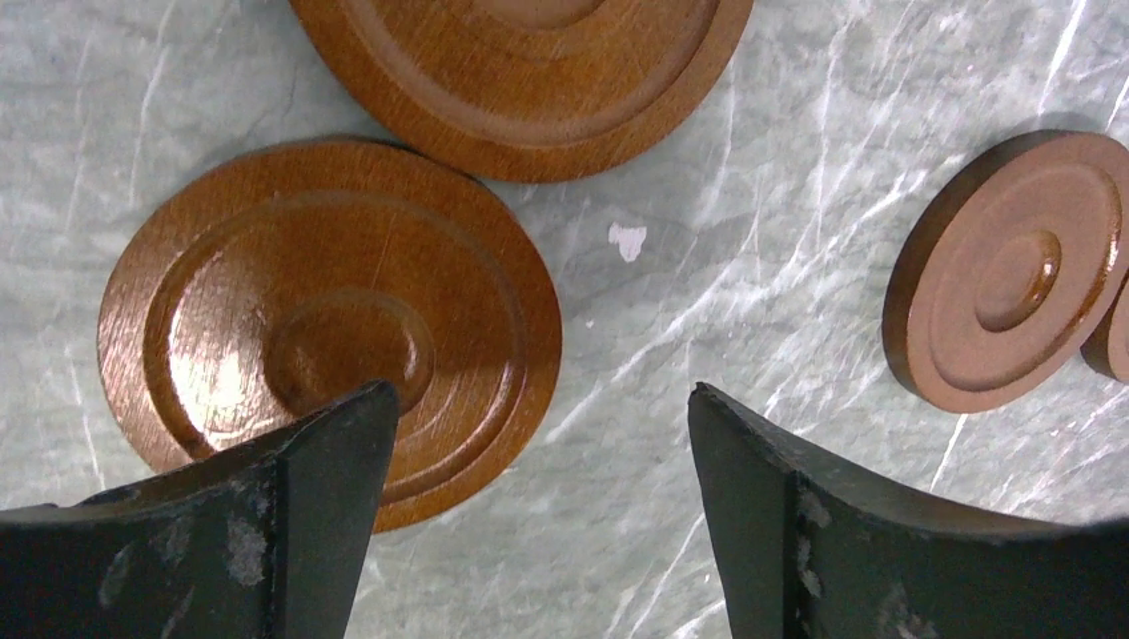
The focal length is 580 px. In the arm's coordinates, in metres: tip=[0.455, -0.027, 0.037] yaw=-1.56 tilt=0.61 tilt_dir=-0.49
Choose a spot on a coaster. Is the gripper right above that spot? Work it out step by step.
Coaster: at (334, 269)
Where the gripper would land: (524, 366)
Error right in the picture ≈ -0.047 m
Error up in the picture ≈ 0.032 m
Picture right, in the arm's axes = (cos(yaw), sin(yaw)) = (cos(-1.56), sin(-1.56)) = (0.011, -1.000)
Picture up, in the arm's axes = (-sin(yaw), cos(yaw)) = (1.000, 0.011)
Move = error right × picture right + error up × picture up = -0.047 × (0.011, -1.000) + 0.032 × (1.000, 0.011) = (0.031, 0.047) m
Target = tip + move = (0.455, -0.027) + (0.031, 0.047) = (0.486, 0.020) m
Length of the move = √(0.031² + 0.047²) = 0.056 m
Lined up (within 0.02 m)? 0.056 ≥ 0.02, so no
